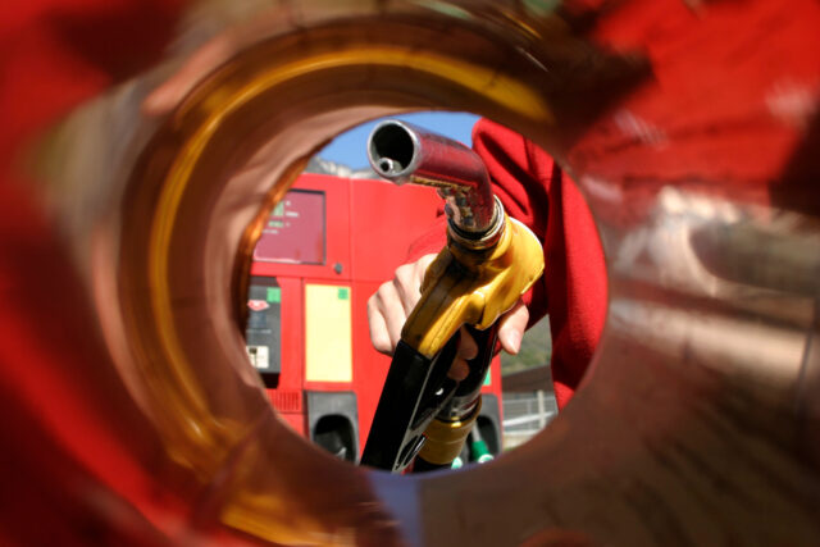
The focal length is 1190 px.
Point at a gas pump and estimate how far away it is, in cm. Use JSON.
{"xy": [446, 302], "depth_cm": 93.7}
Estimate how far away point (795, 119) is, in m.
0.604
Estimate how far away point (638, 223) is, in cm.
66.3
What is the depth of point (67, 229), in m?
0.609
